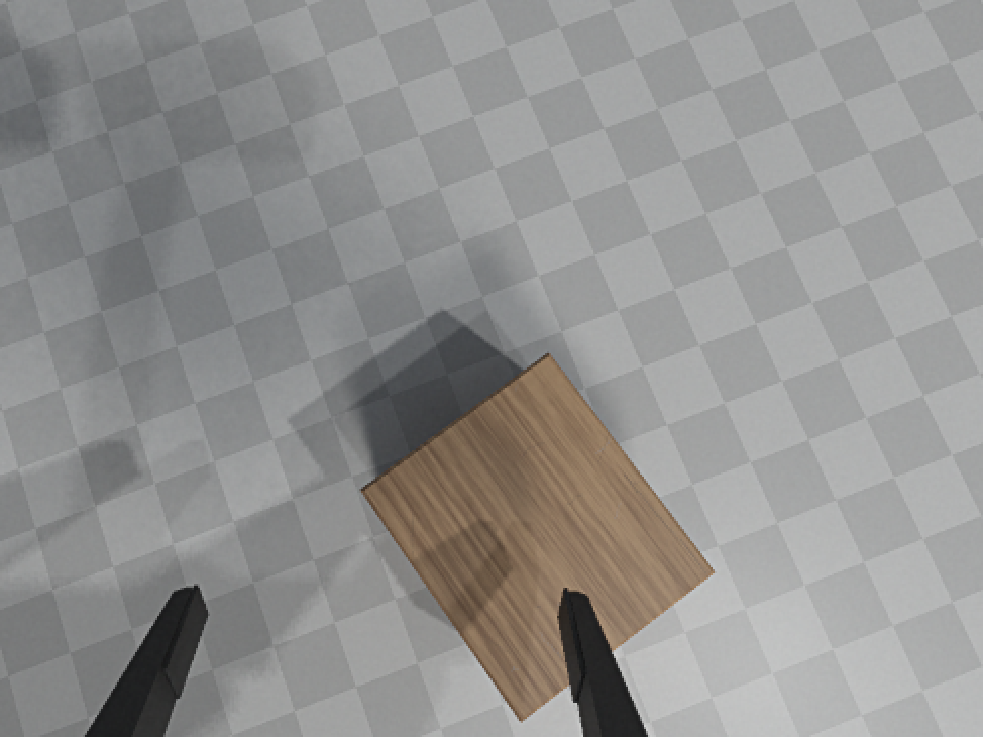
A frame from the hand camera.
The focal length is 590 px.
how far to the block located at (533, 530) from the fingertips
4.0cm

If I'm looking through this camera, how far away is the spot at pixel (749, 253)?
18.7cm

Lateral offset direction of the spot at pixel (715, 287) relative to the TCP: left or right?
right

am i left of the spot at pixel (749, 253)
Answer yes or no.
yes

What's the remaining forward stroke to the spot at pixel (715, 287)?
9.7cm

